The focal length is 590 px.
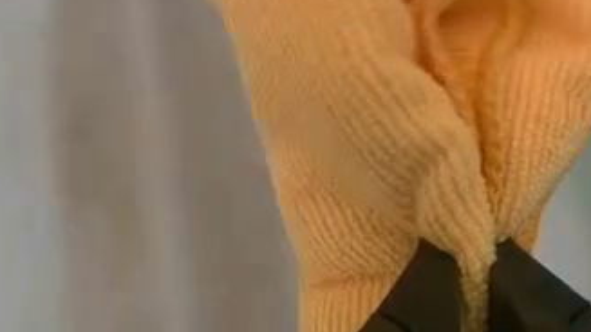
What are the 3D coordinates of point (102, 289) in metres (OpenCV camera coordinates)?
(-0.072, 0.047, 0.240)

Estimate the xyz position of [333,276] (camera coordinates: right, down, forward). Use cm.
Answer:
(0.7, 2.1, 11.1)

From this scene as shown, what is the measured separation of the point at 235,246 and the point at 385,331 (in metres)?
0.172

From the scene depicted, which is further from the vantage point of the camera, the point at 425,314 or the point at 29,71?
the point at 29,71

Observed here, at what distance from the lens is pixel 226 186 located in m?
0.246

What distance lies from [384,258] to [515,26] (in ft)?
0.168

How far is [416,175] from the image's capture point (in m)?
0.100

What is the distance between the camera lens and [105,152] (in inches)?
10.26

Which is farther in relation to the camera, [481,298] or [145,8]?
[145,8]

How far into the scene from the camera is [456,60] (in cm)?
10.8

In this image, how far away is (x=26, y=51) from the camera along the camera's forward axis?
285 mm

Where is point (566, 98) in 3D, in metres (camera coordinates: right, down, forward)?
(0.051, -0.013, 0.103)

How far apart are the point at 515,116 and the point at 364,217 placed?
3.4 cm

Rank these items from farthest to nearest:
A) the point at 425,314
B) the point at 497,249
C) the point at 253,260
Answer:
the point at 253,260 → the point at 497,249 → the point at 425,314

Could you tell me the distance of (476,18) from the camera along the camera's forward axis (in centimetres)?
11.1

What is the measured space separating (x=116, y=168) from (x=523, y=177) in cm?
19.3

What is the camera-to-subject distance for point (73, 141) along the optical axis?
26.5 centimetres

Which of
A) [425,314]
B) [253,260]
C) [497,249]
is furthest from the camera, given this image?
[253,260]

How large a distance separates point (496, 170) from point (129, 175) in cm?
18.5

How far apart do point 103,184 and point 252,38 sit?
154mm

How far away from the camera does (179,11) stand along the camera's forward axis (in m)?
0.280

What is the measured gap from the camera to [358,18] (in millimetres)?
107

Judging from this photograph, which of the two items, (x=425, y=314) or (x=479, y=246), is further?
(x=479, y=246)
